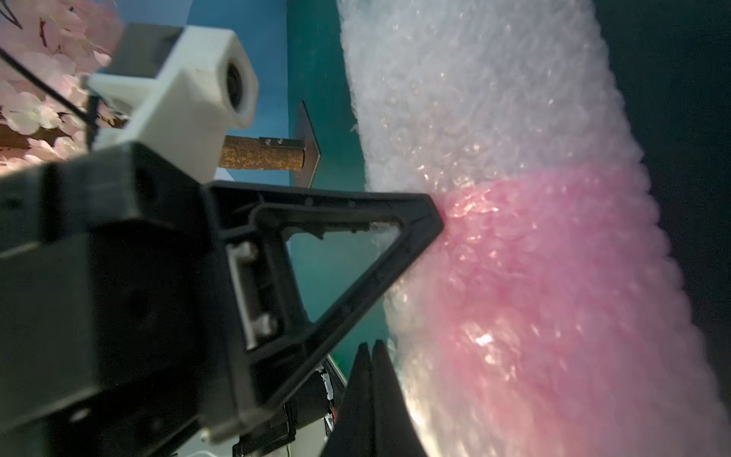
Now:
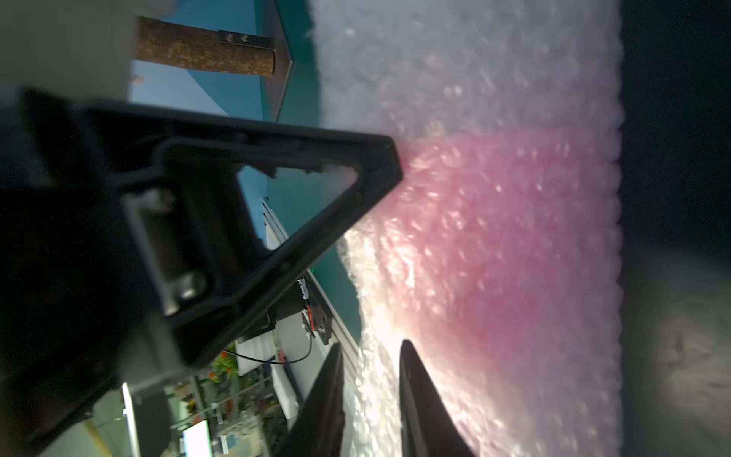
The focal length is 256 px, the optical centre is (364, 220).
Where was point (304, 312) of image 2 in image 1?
[327, 418]
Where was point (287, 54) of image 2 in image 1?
[316, 150]
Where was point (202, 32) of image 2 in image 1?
[249, 140]
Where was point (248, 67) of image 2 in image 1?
[281, 164]
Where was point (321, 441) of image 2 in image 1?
on the gripper
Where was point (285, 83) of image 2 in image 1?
[314, 176]
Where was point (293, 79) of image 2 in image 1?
[322, 171]
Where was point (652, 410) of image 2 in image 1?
out of view
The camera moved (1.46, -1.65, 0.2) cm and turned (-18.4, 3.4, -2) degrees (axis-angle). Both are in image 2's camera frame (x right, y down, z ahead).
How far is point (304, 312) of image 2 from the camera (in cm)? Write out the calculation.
Same point in image 1: (327, 418)
Lens distortion: small, but non-square pixels can throw off triangulation
Depth ≈ 51.6 cm
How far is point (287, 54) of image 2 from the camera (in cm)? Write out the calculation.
Same point in image 1: (316, 150)
Lens distortion: small, but non-square pixels can throw off triangulation
Depth ≈ 37.8 cm
